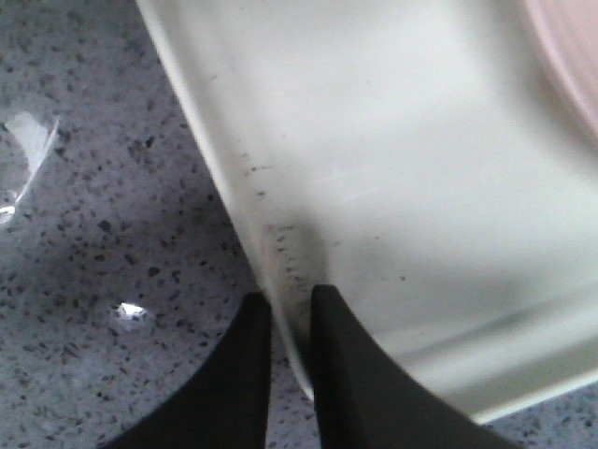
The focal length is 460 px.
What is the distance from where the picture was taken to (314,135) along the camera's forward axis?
11.7 centimetres

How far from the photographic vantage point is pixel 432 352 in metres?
0.131

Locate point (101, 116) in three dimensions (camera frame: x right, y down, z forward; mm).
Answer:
(-48, -22, 119)

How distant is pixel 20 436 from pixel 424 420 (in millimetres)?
126

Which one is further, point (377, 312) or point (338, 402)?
point (377, 312)

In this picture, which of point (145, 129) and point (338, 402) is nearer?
point (338, 402)

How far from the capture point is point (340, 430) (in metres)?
0.078

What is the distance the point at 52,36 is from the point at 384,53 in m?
0.082

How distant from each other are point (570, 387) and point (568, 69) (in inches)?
3.33

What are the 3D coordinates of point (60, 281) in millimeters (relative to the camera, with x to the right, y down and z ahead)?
(-62, 21, 127)

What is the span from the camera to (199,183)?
0.407 ft

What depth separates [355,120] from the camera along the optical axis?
0.386 feet

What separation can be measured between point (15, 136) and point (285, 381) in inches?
3.92

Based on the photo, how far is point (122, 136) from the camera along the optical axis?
0.394ft

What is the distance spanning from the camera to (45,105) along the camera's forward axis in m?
0.118

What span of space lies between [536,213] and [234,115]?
0.279ft

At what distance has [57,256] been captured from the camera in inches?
4.94

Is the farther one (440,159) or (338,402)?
(440,159)

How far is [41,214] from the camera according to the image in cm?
12.3

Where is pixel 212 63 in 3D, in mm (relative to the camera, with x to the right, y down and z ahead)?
(-19, -35, 113)

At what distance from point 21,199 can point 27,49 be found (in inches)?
1.50
